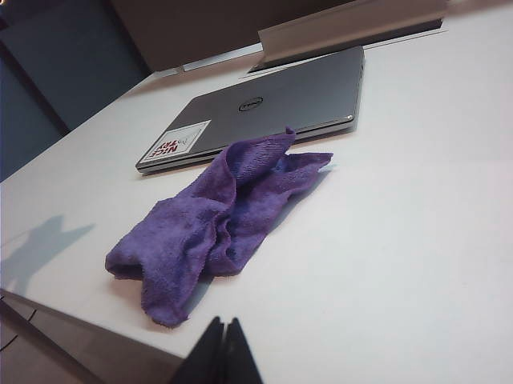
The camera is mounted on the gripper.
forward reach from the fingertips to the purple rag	7.6 inches
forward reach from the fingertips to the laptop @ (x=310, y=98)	16.6 inches
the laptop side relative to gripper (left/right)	Right
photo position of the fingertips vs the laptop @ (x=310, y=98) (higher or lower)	Lower
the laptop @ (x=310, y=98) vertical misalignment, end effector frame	Down 2.7 inches
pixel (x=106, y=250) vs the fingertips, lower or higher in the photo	Higher
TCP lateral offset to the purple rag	Left 1.7 inches
